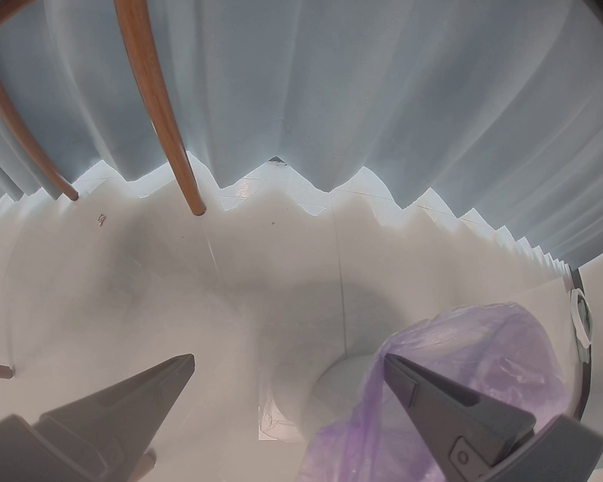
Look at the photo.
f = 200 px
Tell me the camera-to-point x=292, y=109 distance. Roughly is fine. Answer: 301 millimeters
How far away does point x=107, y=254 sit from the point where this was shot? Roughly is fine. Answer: 266 millimeters
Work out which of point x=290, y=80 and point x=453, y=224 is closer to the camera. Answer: Point x=290, y=80
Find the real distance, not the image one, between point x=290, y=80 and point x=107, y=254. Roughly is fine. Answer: 435 millimeters
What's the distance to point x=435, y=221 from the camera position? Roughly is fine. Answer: 503 millimeters
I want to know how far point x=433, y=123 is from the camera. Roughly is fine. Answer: 291 millimeters
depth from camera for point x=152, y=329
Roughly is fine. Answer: 231 millimeters
